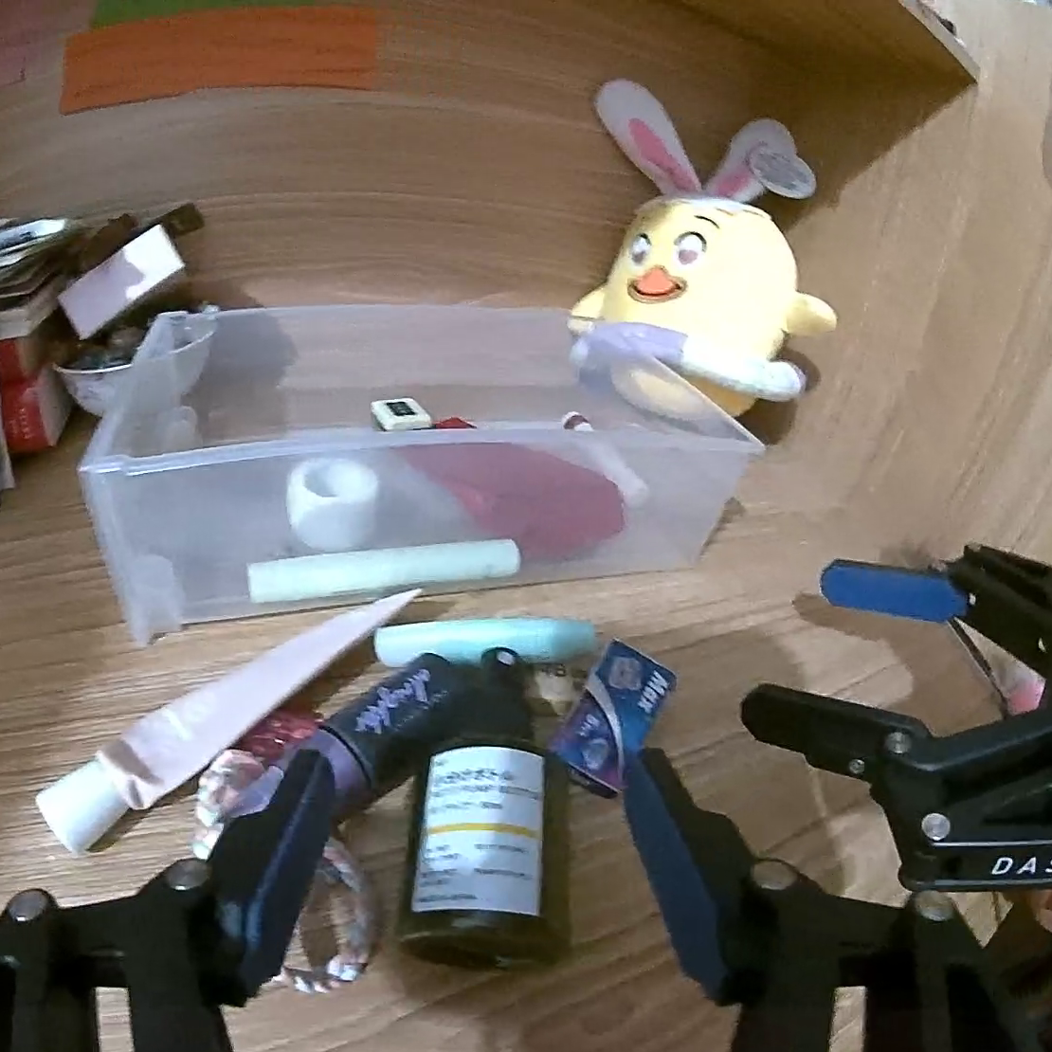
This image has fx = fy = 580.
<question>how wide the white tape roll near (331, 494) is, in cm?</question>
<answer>3.0 centimeters</answer>
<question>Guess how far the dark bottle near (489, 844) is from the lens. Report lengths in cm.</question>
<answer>Roughly 12.1 centimeters from the viewpoint.</answer>
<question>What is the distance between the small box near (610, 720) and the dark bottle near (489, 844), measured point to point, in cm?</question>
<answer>~7.7 centimeters</answer>
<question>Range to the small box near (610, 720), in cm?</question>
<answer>Looks like 18.5 centimeters.</answer>
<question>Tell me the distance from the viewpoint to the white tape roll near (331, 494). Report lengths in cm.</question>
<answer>It's roughly 18.2 centimeters from the lens.</answer>
